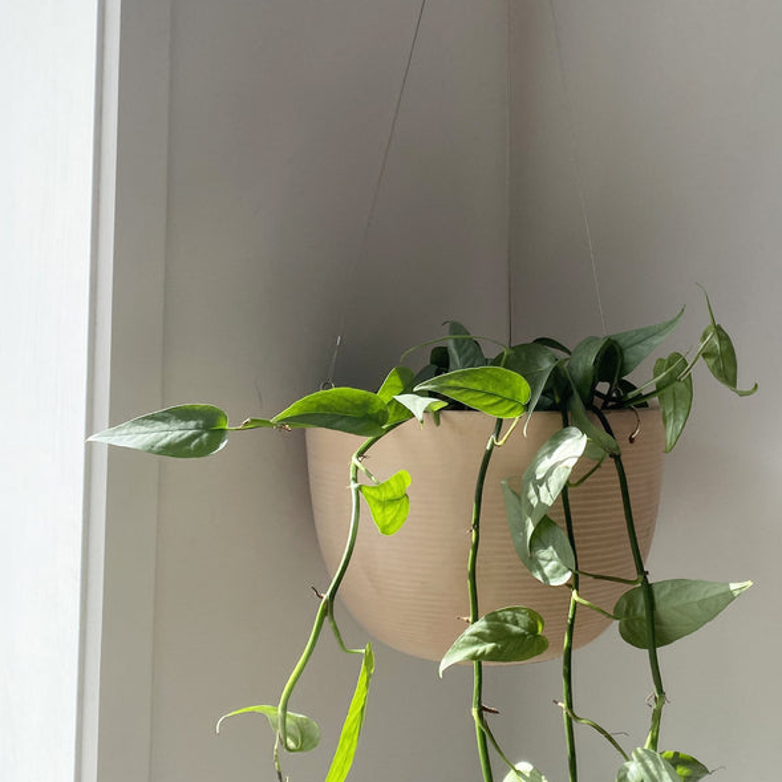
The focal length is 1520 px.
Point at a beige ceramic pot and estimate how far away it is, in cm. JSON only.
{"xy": [440, 527], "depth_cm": 88.0}
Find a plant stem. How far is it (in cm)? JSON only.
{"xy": [645, 594], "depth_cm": 81.0}
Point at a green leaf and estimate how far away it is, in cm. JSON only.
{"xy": [345, 741], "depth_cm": 79.7}
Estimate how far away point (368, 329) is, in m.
1.057
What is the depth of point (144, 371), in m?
0.916
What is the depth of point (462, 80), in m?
1.147
